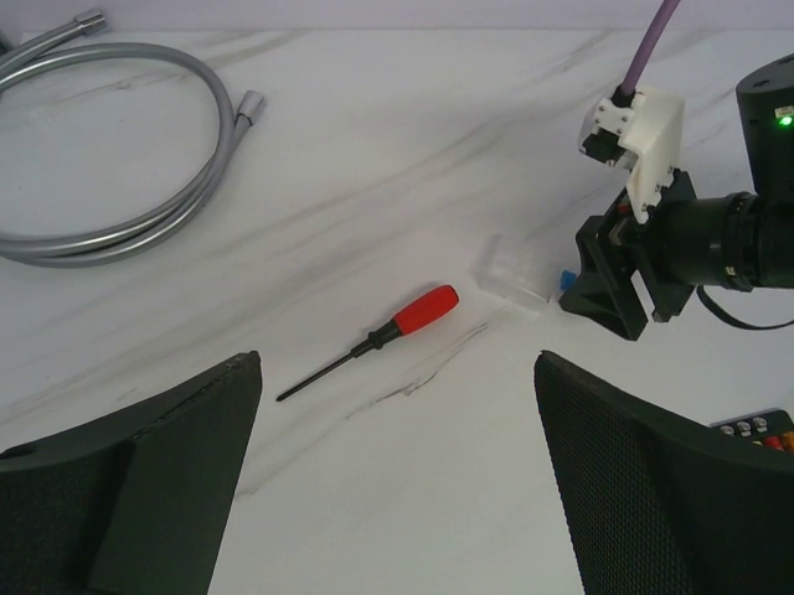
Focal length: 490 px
- fingertip plane to the red-handled screwdriver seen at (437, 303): 0.170 meters.
- required lateral move for the red-handled screwdriver: Right.
